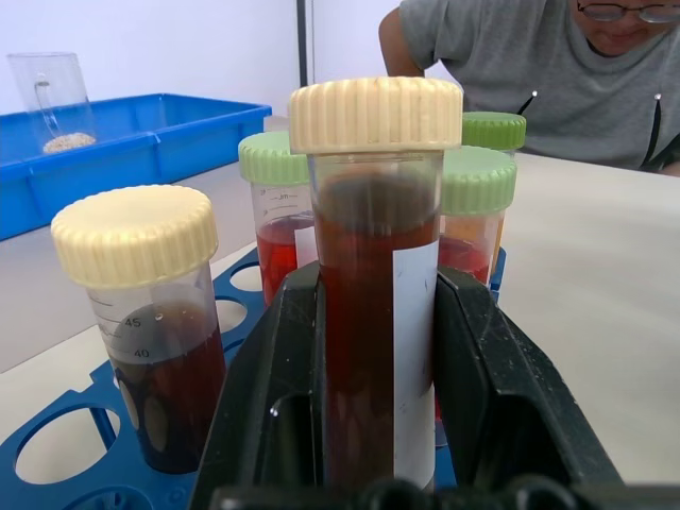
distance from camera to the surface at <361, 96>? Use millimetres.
66 millimetres.
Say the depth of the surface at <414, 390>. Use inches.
3.3 inches.
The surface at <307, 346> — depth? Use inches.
2.5 inches.
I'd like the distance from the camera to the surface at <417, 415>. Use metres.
0.086 metres.
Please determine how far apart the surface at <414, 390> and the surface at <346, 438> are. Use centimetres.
2.0 centimetres.
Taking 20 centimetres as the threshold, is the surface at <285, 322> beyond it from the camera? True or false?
False.
